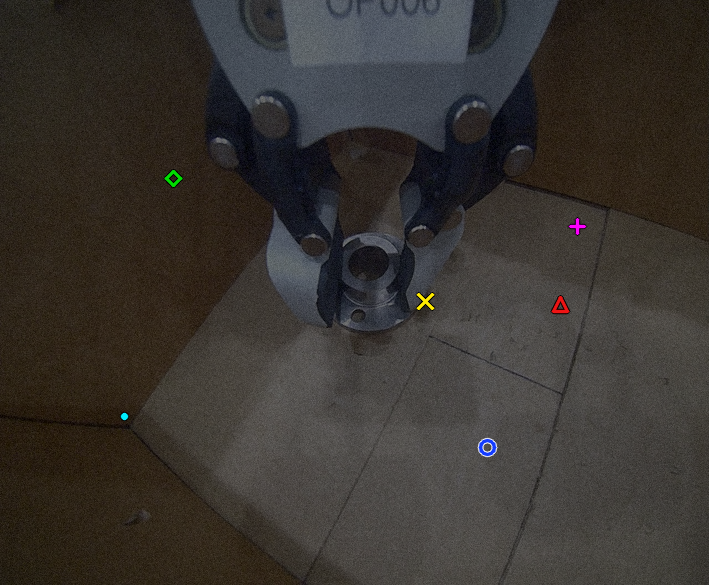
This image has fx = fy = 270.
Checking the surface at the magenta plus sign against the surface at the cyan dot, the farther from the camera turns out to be the surface at the magenta plus sign.
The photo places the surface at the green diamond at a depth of 10 centimetres.
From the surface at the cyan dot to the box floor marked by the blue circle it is 17 centimetres.
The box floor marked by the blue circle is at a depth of 11 centimetres.
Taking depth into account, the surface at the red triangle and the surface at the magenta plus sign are 5 centimetres apart.
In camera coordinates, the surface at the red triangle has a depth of 13 centimetres.
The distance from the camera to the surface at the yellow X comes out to 14 centimetres.
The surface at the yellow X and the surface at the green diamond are 12 centimetres apart.
